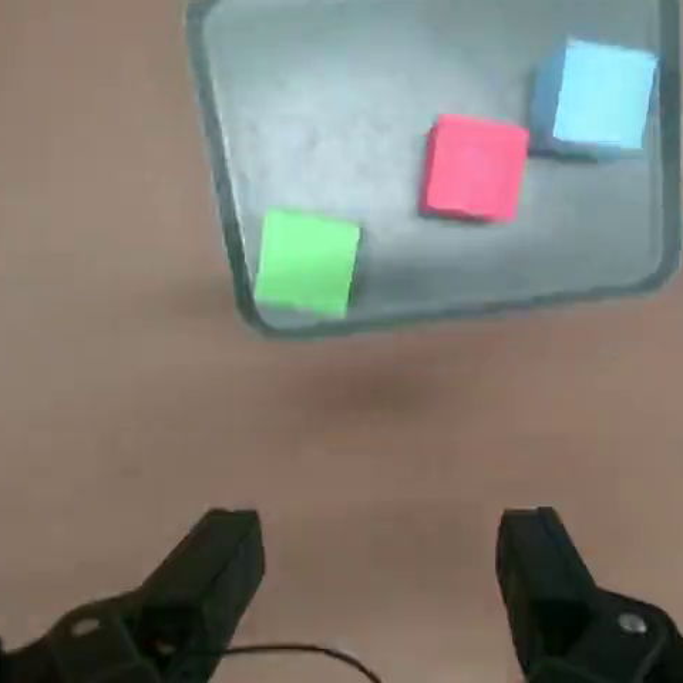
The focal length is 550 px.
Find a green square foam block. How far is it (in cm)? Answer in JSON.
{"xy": [306, 266], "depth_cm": 35.7}
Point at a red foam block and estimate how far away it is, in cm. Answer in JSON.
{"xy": [477, 157], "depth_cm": 35.4}
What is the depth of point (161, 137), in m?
0.387
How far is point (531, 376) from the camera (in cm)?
46.0
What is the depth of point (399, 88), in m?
0.399
